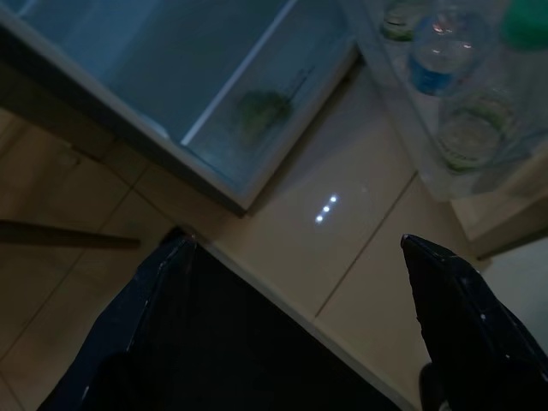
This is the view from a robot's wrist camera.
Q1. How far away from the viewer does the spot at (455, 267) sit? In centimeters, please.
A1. approximately 8.1 cm

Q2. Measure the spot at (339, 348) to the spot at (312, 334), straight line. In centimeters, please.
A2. approximately 5.8 cm

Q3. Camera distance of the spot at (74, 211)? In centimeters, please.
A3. approximately 87.8 cm

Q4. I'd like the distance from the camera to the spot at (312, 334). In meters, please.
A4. approximately 0.670 m

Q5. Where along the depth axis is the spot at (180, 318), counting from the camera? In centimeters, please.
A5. approximately 9.1 cm

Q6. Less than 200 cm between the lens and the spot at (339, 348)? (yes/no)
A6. yes

